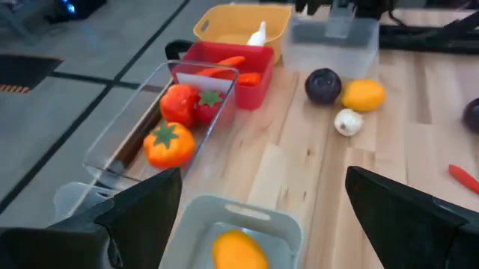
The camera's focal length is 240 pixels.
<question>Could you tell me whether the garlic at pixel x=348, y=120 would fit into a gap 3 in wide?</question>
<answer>Yes</answer>
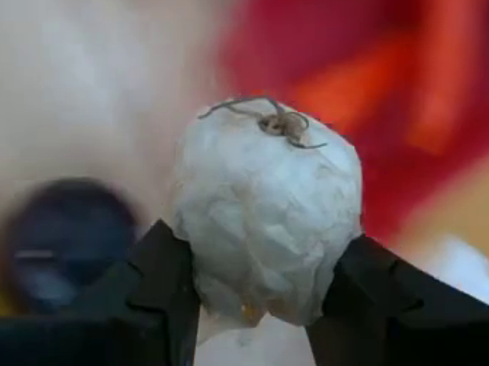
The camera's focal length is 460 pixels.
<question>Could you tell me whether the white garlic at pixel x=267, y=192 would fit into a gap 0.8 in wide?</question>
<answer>No</answer>
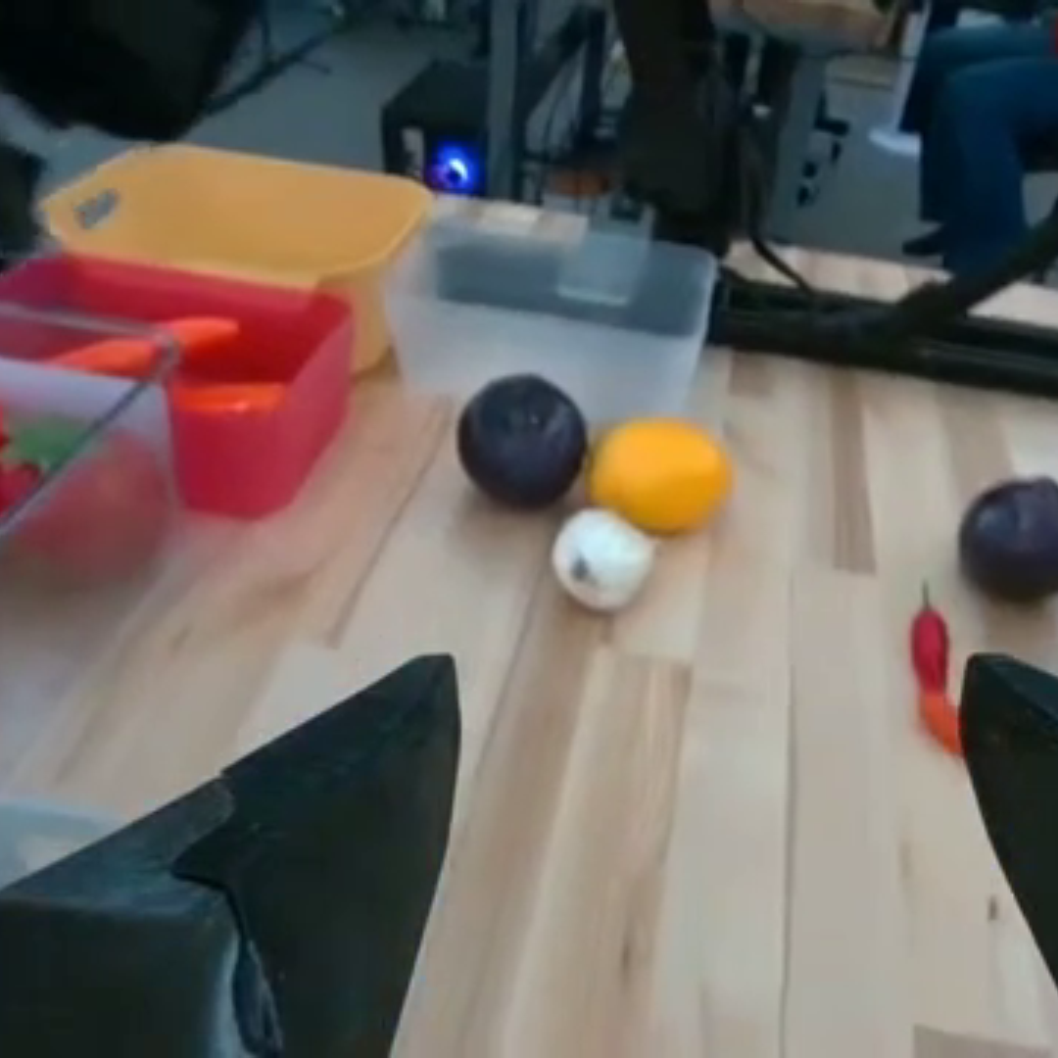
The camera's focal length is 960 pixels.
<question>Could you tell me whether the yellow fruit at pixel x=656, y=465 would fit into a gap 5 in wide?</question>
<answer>Yes</answer>
